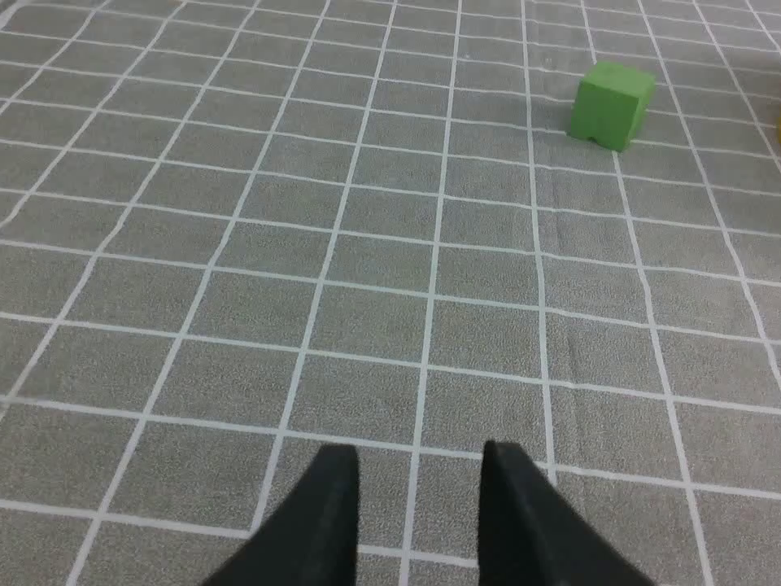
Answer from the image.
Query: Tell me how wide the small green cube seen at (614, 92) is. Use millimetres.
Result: 38 millimeters
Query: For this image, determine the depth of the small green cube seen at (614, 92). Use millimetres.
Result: 408 millimeters
